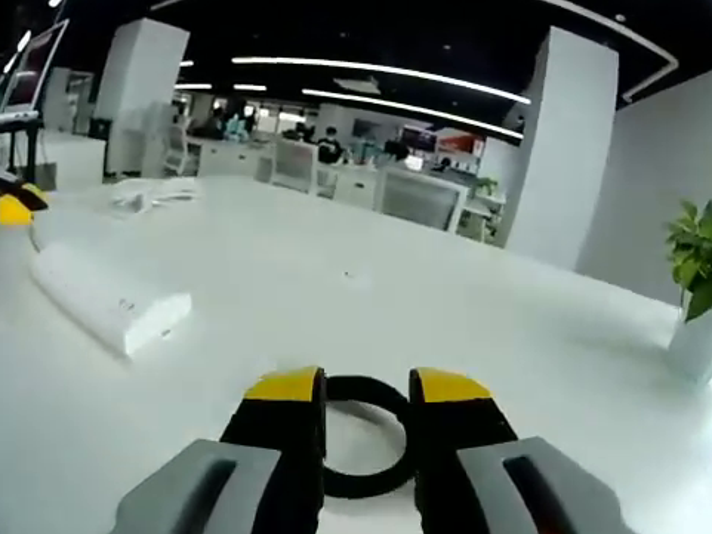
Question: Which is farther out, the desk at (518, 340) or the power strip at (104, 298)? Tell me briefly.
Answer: The desk is the more distant one.

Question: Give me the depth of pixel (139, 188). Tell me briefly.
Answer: Approximately 0.520 meters.

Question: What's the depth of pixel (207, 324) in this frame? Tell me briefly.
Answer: Maybe 0.284 meters.

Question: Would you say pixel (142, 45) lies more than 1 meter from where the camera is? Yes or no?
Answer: Yes.

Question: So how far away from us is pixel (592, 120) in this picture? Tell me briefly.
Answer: 1.848 meters from the camera.

